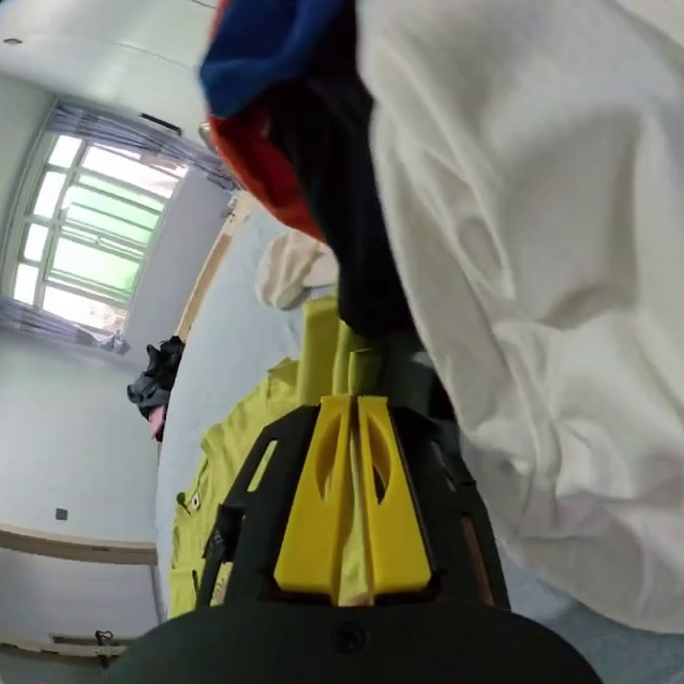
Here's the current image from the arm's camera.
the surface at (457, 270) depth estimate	11.2 centimetres
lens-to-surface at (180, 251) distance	381.5 centimetres
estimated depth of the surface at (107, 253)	347.3 centimetres
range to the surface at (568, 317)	8.7 centimetres
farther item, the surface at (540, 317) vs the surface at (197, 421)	the surface at (197, 421)
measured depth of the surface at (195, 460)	62.9 centimetres
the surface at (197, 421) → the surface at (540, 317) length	76.7 centimetres
